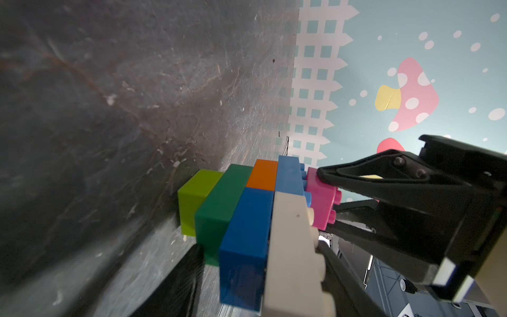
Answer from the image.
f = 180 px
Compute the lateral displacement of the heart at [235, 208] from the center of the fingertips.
For the fingers to line up with the heart at [235, 208], the hand should shift 1.2 cm to the left.
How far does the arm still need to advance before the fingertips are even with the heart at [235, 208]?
Depth-wise, along the approach, the heart at [235, 208] lies in front of the fingers by 1.9 cm.
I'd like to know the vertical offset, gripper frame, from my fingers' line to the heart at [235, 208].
In the end effector frame, the vertical misalignment between the approach axis and the heart at [235, 208] is 1.3 cm up.
